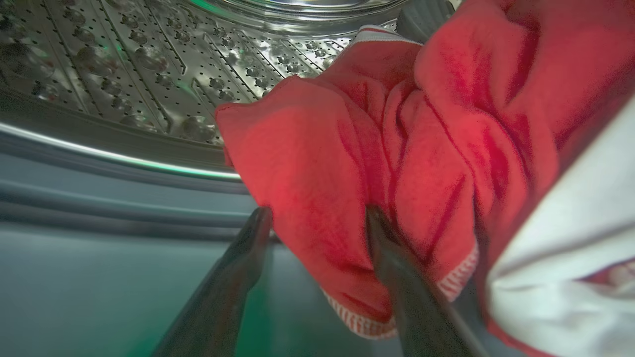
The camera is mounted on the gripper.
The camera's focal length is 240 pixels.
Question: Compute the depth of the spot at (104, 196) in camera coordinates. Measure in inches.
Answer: 4.3

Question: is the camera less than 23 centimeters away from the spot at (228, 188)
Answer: Yes.

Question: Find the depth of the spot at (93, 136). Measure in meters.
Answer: 0.117

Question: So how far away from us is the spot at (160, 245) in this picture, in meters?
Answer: 0.108

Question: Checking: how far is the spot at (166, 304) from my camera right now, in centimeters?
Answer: 9.7

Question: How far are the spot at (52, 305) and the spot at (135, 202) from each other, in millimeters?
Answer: 48

